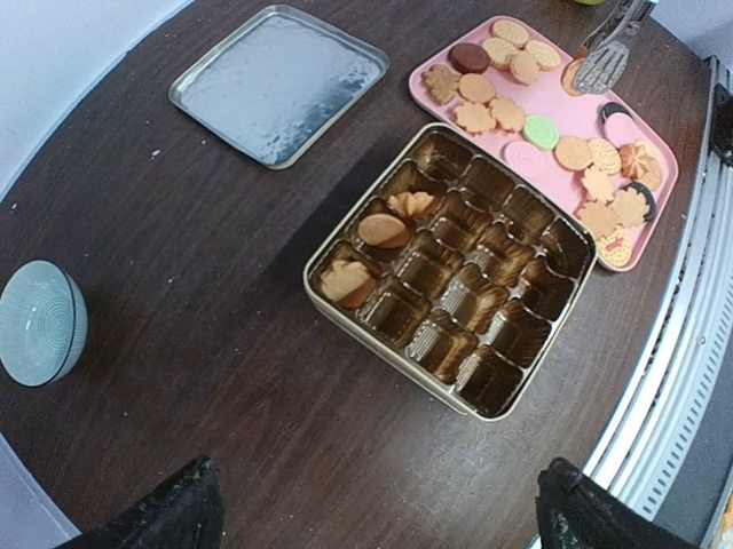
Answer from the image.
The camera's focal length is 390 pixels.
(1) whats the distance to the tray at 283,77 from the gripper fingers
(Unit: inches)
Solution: Straight-line range from the fingertips to the tray at 283,77: 16 inches.
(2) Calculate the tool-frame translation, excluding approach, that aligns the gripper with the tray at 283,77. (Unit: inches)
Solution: The alignment correction needed for the tray at 283,77 in the gripper's own frame is 4 inches to the left and 6 inches up.
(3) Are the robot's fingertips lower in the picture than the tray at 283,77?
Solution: Yes.
